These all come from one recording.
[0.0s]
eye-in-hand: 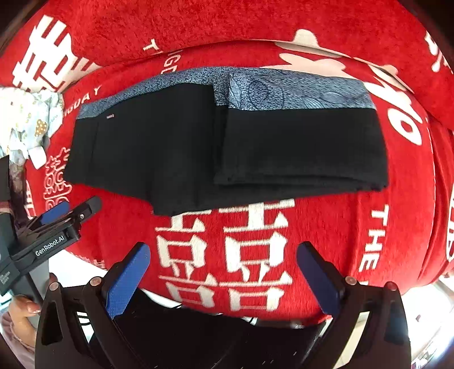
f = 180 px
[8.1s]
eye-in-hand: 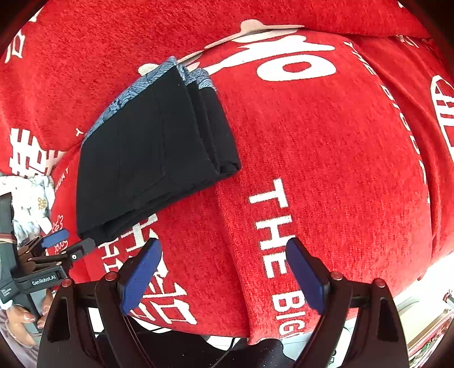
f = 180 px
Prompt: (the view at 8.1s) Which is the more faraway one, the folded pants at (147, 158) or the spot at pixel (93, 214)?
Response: The farther one is the spot at pixel (93, 214).

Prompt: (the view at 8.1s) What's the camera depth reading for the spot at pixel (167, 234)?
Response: I'd estimate 22.5 cm.

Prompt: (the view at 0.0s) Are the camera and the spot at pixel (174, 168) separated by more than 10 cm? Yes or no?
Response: Yes

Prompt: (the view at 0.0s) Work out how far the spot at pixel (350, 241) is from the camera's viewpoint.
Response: Close to 19.3 cm.

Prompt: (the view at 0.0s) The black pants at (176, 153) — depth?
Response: Roughly 20.9 cm.

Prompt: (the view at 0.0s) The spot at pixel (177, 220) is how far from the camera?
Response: Around 24.0 cm.

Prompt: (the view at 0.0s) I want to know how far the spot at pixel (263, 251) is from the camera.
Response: The spot at pixel (263, 251) sits about 22.1 cm away.

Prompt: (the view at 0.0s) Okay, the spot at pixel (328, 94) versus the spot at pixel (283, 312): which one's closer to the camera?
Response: I'd say the spot at pixel (328, 94).

